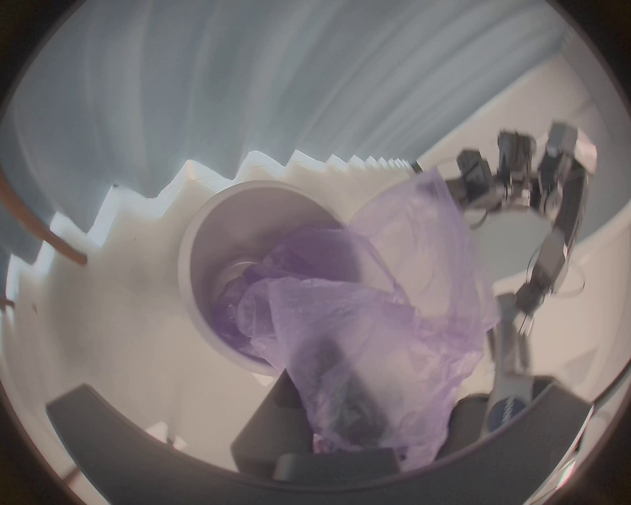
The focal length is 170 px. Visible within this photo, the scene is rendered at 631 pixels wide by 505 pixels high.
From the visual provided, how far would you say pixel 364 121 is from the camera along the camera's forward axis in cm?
53.8

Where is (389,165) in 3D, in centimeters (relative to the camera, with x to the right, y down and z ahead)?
(59.3, -69.8, 121.0)

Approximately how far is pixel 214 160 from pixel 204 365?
472mm

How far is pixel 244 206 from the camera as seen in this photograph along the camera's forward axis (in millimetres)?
247

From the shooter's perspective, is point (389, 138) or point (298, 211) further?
point (389, 138)

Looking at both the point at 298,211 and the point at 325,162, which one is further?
the point at 325,162

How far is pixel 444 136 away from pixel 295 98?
177.1 cm

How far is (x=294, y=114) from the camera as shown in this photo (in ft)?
1.293

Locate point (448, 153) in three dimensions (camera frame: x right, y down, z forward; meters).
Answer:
(1.415, -1.061, 1.369)

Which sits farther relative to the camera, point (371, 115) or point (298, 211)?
point (371, 115)

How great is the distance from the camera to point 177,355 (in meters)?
0.243

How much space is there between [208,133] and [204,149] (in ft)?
0.161

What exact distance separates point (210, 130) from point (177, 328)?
42.9 cm

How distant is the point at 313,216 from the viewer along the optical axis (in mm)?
313

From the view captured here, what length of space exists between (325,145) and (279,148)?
0.847ft

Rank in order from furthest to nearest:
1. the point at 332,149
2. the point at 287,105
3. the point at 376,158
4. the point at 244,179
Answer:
the point at 376,158
the point at 332,149
the point at 244,179
the point at 287,105

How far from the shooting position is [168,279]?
28.5cm

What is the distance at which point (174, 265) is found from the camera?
0.987 ft

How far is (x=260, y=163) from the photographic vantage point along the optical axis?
0.563m

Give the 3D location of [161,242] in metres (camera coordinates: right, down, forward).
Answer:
(-0.342, -0.022, 0.298)

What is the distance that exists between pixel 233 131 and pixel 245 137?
0.030 meters

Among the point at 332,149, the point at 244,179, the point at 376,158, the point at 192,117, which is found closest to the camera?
the point at 192,117

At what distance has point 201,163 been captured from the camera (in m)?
0.370
